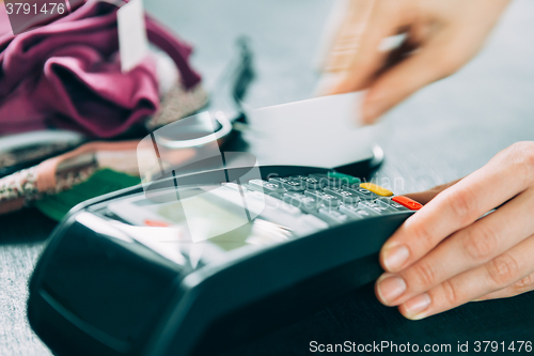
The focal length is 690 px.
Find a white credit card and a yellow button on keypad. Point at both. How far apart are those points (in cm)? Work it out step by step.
White credit card: pixel (312, 133), depth ≈ 38.8 cm
Yellow button on keypad: pixel (376, 189), depth ≈ 33.3 cm
Offset in the image plane ≈ 4.1 cm
Depth offset = 38.8 - 33.3 = 5.5 cm
Distance = √(offset in the image plane² + depth offset²) = √(4.1² + 5.5²) = 6.9 cm
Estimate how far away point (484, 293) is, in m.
0.31
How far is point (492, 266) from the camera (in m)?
0.31
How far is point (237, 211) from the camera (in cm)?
30.6
